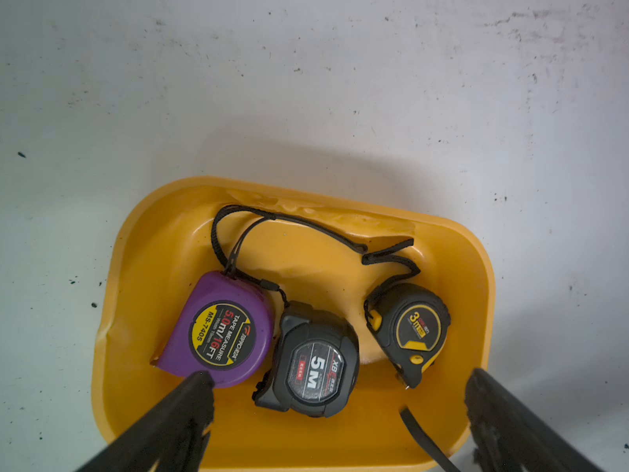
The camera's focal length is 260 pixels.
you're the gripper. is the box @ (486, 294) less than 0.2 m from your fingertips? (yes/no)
yes
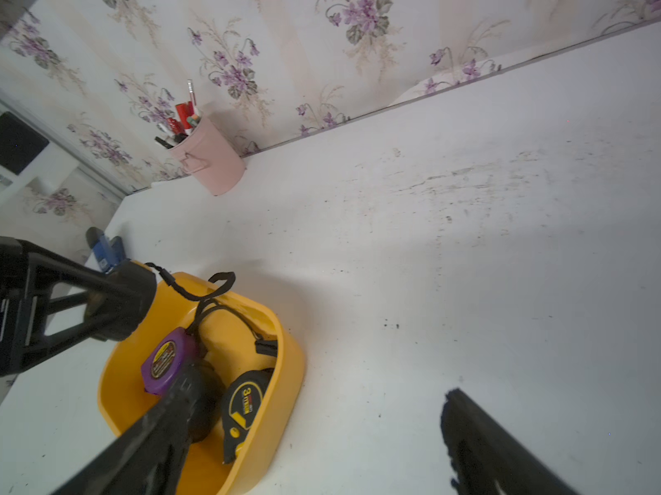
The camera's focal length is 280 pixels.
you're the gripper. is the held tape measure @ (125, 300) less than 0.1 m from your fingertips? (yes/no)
no
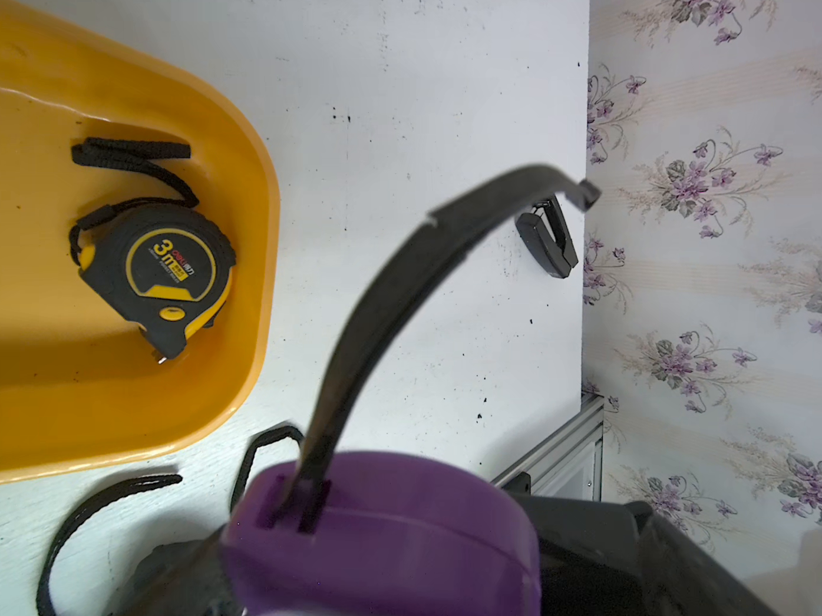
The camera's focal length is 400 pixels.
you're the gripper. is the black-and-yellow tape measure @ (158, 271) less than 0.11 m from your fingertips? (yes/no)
no
